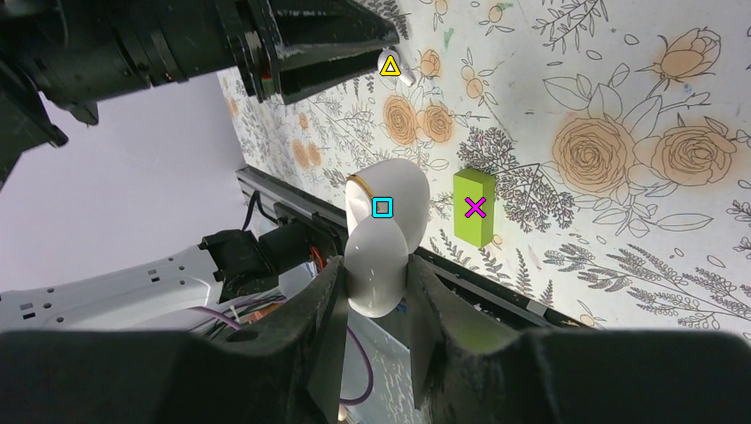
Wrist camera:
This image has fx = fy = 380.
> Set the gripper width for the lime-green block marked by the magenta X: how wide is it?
0.027 m, roughly.
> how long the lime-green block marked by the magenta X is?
I'd guess 0.052 m.
